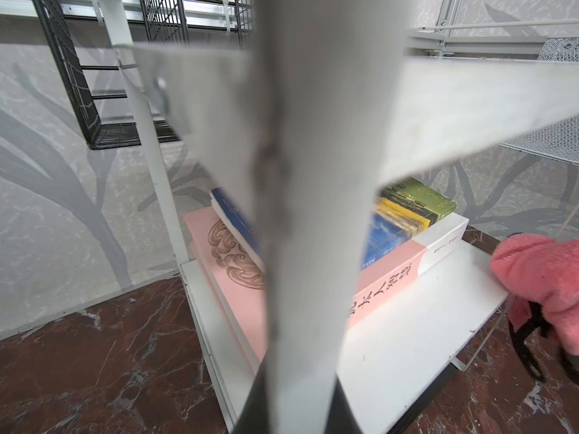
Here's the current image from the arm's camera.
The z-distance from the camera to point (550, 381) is 13 inches.
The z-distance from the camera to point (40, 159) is 13 inches.
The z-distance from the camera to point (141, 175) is 16 inches.
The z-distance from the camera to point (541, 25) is 20 inches.
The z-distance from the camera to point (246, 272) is 8 inches.
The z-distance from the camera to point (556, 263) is 8 inches.
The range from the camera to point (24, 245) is 14 inches.
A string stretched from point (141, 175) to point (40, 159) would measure 5 inches.
